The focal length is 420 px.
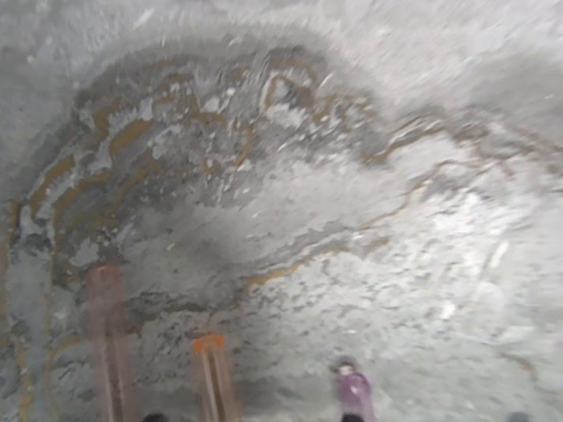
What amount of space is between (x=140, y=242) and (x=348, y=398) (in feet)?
0.256

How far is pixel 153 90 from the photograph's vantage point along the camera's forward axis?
0.121m

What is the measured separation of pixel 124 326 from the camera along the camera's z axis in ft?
0.385

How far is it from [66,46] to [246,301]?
8.7 cm

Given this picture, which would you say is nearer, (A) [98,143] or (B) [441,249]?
(A) [98,143]

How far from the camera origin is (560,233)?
0.494ft

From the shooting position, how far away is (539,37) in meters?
0.151

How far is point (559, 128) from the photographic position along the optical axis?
0.498 feet

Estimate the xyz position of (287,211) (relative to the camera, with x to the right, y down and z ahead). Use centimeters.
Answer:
(0.1, 0.0, 12.9)

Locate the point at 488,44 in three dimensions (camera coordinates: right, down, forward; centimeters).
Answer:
(7.0, -5.3, 14.7)

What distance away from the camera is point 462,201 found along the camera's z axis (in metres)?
0.143

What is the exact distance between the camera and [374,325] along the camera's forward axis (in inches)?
5.30

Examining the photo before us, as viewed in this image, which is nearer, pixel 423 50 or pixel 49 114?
pixel 49 114

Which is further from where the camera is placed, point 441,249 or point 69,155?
point 441,249

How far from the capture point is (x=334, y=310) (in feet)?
0.433

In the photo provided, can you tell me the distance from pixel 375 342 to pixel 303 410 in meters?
0.030

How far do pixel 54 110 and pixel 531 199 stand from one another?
0.155 metres

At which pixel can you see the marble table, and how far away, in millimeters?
[379,49], 138 millimeters
